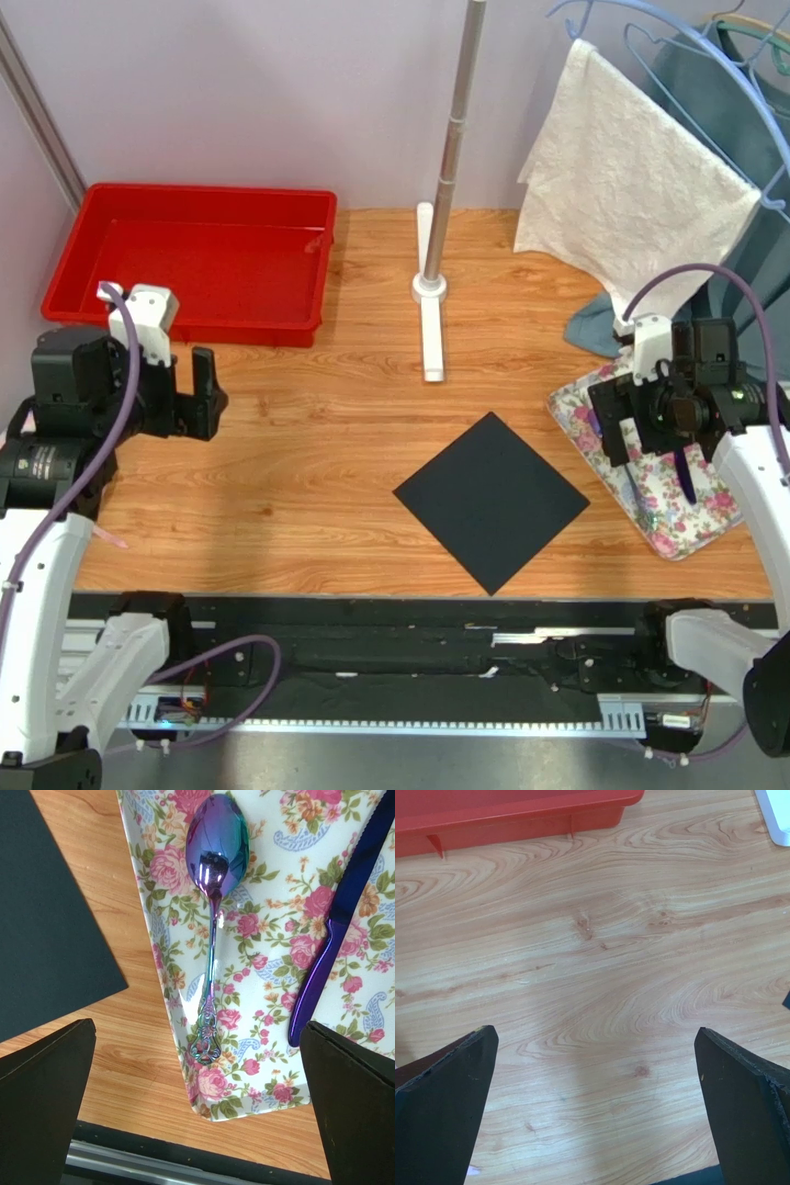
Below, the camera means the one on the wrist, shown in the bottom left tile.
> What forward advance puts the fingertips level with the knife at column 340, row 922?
12.3 cm
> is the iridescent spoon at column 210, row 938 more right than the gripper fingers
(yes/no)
Yes
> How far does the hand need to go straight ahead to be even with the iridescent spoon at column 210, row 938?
10.7 cm
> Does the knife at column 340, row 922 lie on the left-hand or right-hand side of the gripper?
Right
